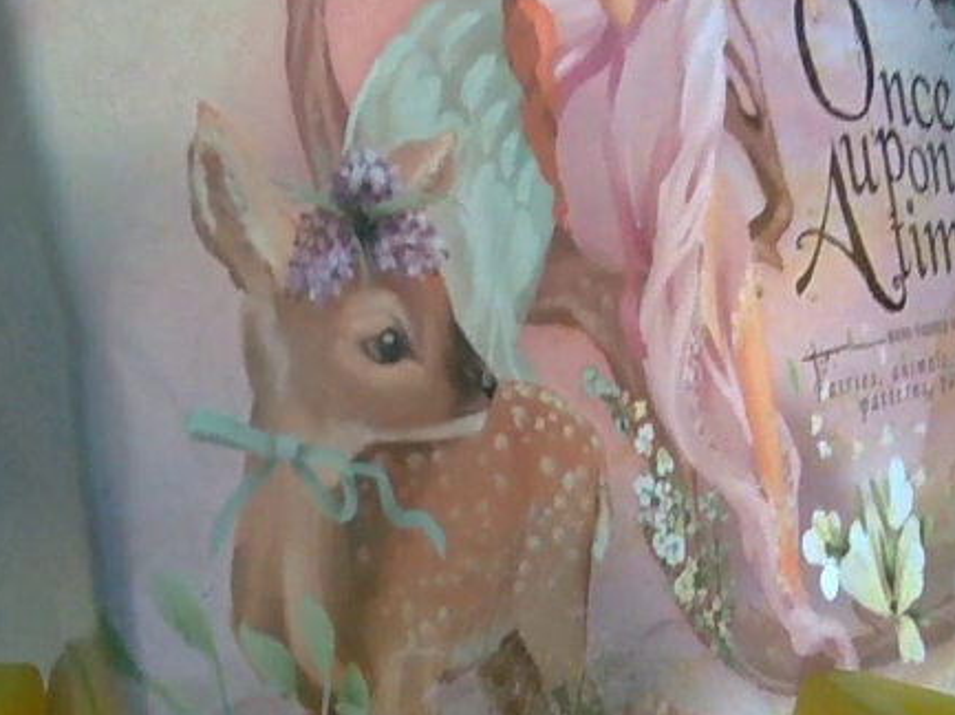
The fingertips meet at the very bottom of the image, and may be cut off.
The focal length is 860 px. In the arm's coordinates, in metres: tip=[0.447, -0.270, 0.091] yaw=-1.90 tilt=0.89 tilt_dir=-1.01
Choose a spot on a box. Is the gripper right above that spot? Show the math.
Box: at (506, 310)
Where the gripper would land: (421, 711)
Offset right in the picture: about 0.002 m
Offset up in the picture: about 0.043 m
Picture right, in the arm's axes = (cos(yaw), sin(yaw)) = (cos(-1.90), sin(-1.90)) = (-0.323, -0.946)
Picture up, in the arm's axes = (-sin(yaw), cos(yaw)) = (0.946, -0.323)
Move = offset right * picture right + offset up * picture up = 0.002 * (-0.323, -0.946) + 0.043 * (0.946, -0.323) = (0.040, -0.016) m
Goal = tip + move = (0.447, -0.270) + (0.040, -0.016) = (0.487, -0.286) m
Distance to move = sqrt(0.040^2 + (-0.016)^2) = 0.043 m
Lined up (within 0.02 m)? 0.043 >= 0.02, so no
